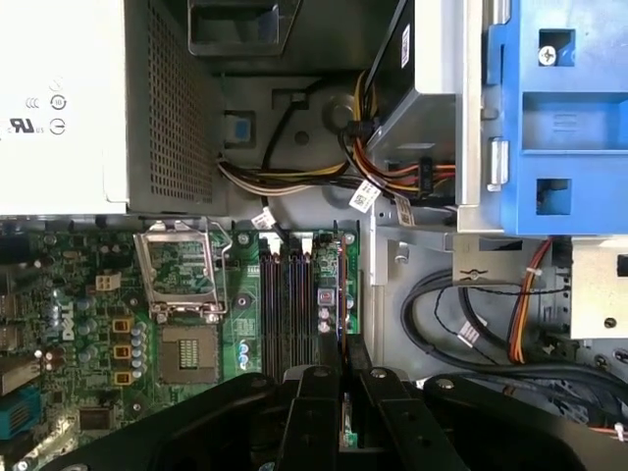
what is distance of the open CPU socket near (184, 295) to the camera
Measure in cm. 26.0 cm
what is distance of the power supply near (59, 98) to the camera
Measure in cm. 12.1 cm
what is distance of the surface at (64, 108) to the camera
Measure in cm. 12.2 cm
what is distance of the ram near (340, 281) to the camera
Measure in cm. 26.9 cm
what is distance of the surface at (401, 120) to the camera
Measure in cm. 15.5 cm
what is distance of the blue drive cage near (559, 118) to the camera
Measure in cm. 11.9 cm
